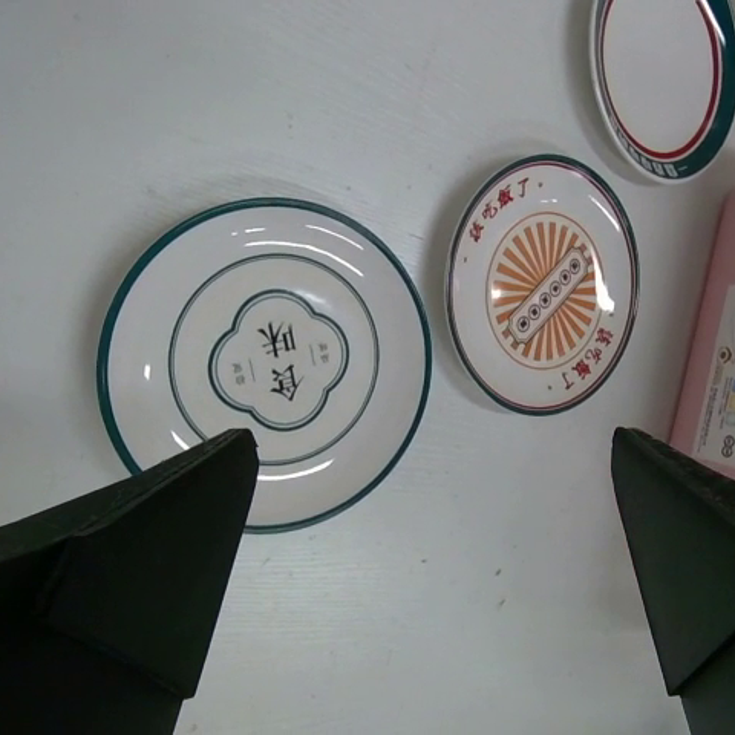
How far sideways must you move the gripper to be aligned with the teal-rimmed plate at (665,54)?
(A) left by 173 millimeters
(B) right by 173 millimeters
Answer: B
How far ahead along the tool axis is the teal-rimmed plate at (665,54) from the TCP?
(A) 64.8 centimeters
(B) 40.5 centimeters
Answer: B
